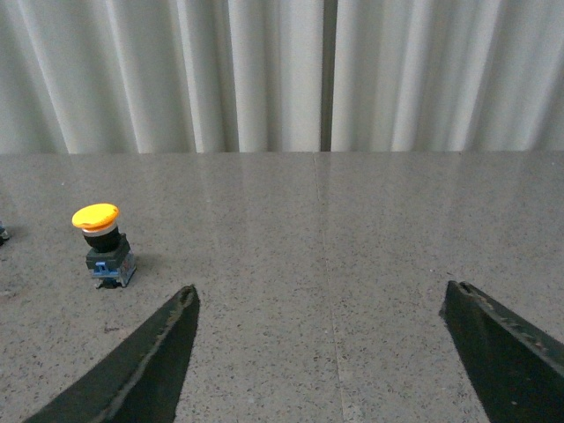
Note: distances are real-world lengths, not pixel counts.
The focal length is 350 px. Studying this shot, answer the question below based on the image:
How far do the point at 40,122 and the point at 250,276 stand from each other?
2.056 ft

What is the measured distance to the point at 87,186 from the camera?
544mm

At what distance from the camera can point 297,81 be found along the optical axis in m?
0.625

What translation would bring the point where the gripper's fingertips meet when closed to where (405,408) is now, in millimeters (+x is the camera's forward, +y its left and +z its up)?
(134, -75, -107)

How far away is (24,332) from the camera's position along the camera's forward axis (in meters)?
0.295

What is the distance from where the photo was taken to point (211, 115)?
2.182ft

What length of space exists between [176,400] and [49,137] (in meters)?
0.809

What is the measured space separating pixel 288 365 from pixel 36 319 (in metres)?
0.227

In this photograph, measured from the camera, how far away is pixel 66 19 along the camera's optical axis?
586 mm

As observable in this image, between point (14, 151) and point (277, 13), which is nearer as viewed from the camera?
point (277, 13)

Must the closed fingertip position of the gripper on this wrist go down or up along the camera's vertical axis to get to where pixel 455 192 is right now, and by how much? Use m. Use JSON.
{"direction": "up", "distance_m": 0.056}

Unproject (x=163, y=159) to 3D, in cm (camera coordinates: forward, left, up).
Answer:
(63.1, 21.4, 10.0)

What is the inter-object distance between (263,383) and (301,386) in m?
0.027

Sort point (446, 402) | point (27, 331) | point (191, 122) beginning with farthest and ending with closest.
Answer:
point (191, 122) > point (27, 331) > point (446, 402)

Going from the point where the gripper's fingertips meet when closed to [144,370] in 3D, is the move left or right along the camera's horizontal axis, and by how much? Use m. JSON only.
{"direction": "left", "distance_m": 0.035}

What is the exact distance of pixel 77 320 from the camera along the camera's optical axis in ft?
1.005

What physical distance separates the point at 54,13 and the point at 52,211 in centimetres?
34.7

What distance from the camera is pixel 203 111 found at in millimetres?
648

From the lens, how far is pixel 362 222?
43.9 cm

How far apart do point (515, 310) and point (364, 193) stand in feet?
0.808

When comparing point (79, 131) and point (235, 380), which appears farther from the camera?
point (79, 131)

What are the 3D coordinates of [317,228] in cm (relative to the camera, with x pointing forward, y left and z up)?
(42.8, -4.3, -1.6)

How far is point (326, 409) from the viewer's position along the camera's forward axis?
23.5 cm

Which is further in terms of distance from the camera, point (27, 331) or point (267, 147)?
point (267, 147)

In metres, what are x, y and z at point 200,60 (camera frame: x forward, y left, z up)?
(0.608, 0.143, 0.271)

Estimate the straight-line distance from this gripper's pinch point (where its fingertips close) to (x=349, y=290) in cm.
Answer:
24.4

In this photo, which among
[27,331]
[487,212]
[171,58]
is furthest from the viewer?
[171,58]
